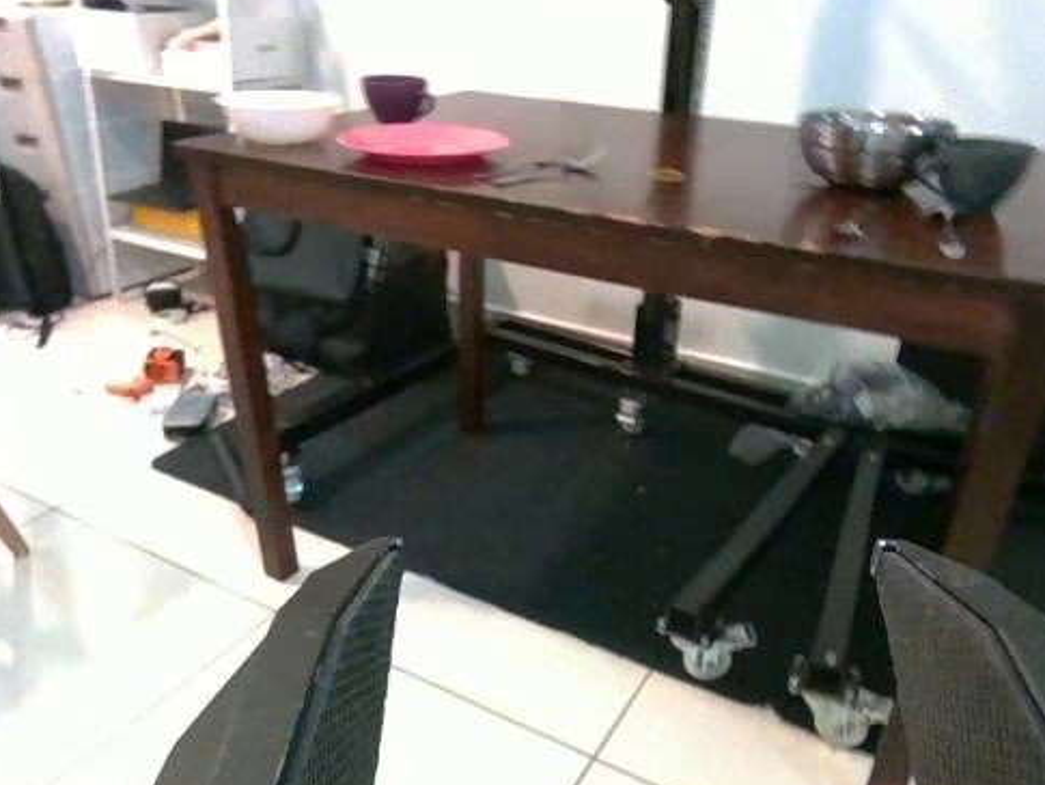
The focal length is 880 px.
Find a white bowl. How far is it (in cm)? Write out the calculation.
Pixel: (283, 113)
Opposite edges: (227, 117), (337, 117)
Apparent size = 337 - 227 = 110 px
True size ≈ 12.6 cm
Distance = focal length · true size / apparent size = 880 · 12.6 / 110 = 100.8 cm
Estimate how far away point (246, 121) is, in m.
1.020
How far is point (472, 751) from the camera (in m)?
1.023
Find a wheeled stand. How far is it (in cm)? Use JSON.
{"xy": [843, 576], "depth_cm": 117.4}
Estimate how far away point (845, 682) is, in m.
1.037
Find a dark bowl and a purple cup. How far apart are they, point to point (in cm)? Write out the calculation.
Dark bowl: pixel (974, 171), depth ≈ 79.2 cm
Purple cup: pixel (393, 95), depth ≈ 110.4 cm
Difference in the image plane ≈ 61.6 cm
Depth difference = 110.4 - 79.2 = 31.2 cm
Distance = √(difference in the image plane² + depth difference²) = √(61.6² + 31.2²) = 69.1 cm
